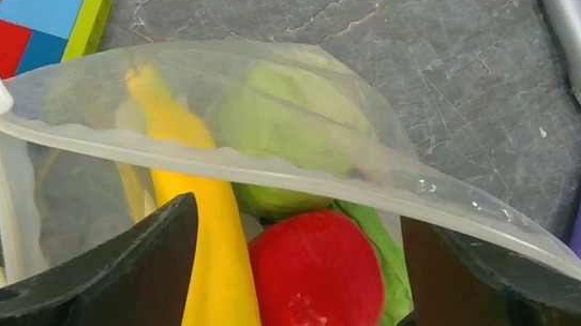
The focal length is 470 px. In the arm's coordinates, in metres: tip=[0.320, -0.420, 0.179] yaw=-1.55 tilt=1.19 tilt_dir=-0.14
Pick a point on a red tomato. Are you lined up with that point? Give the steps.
Red tomato: at (317, 281)
Where the gripper would land, going straight down: (208, 242)
Error right in the image ≈ 0.036 m
Error up in the image ≈ -0.025 m
Image right, in the arm's axes = (cos(yaw), sin(yaw)) = (cos(-1.55), sin(-1.55)) = (0.021, -1.000)
Image up, in the arm's axes = (-sin(yaw), cos(yaw)) = (1.000, 0.021)
Move = error right · image right + error up · image up = 0.036 · (0.021, -1.000) + (-0.025) · (1.000, 0.021) = (-0.024, -0.037) m
Goal = tip + move = (0.320, -0.420) + (-0.024, -0.037) = (0.296, -0.457) m
Length of the move = √((-0.024)² + (-0.037)²) = 0.044 m
Lined up (within 0.02 m)? 0.044 ≥ 0.02, so no
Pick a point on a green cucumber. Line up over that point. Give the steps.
Green cucumber: at (382, 260)
Where the gripper would land, going straight down: (208, 242)
Error right in the image ≈ 0.085 m
Error up in the image ≈ -0.014 m
Image right, in the arm's axes = (cos(yaw), sin(yaw)) = (cos(-1.55), sin(-1.55)) = (0.021, -1.000)
Image up, in the arm's axes = (-sin(yaw), cos(yaw)) = (1.000, 0.021)
Move = error right · image right + error up · image up = 0.085 · (0.021, -1.000) + (-0.014) · (1.000, 0.021) = (-0.012, -0.085) m
Goal = tip + move = (0.320, -0.420) + (-0.012, -0.085) = (0.308, -0.505) m
Length of the move = √((-0.012)² + (-0.085)²) = 0.086 m
Lined up already (within 0.02 m)? 0.086 ≥ 0.02, so no
